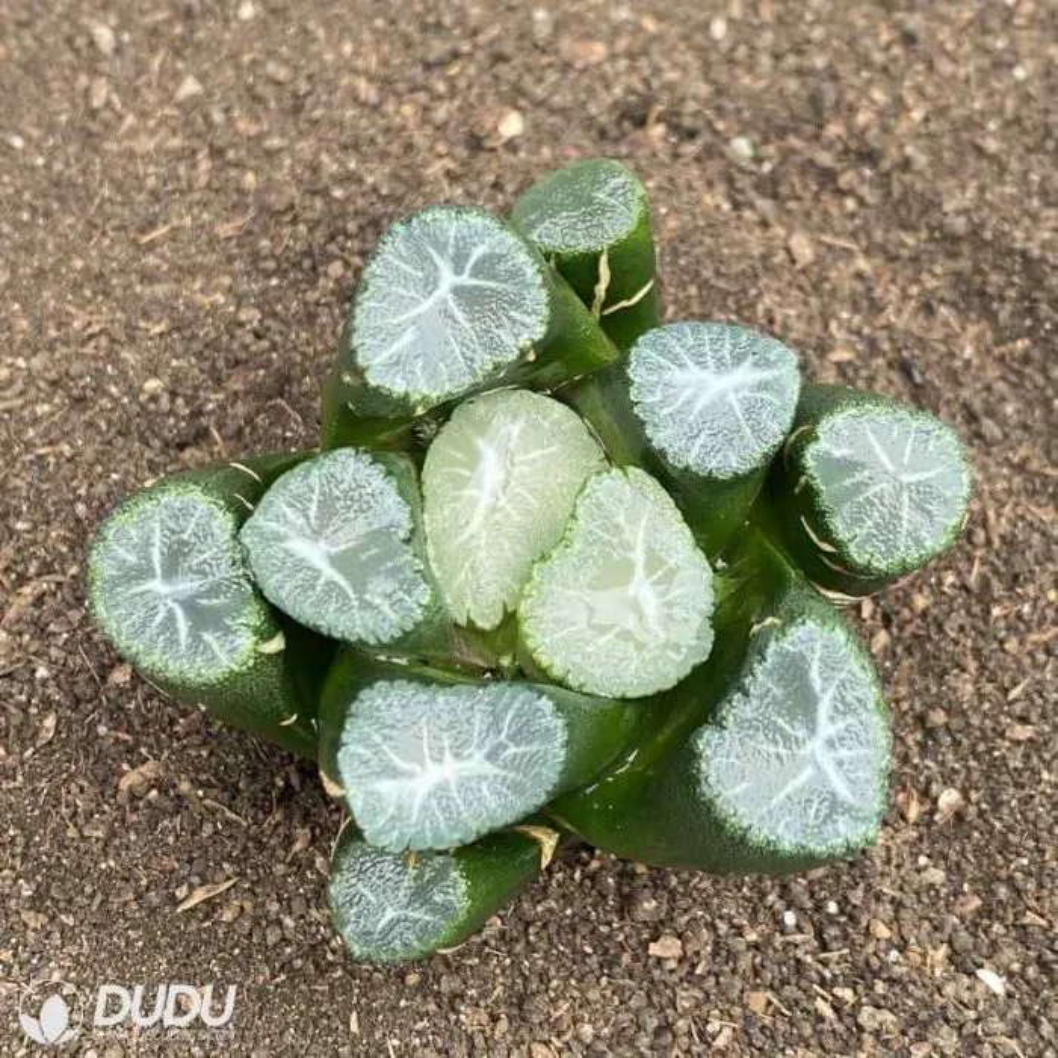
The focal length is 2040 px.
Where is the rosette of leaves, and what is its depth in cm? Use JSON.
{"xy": [547, 576], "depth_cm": 13.4}
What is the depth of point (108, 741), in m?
0.168
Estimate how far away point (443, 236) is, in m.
0.138
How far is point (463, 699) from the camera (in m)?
0.132
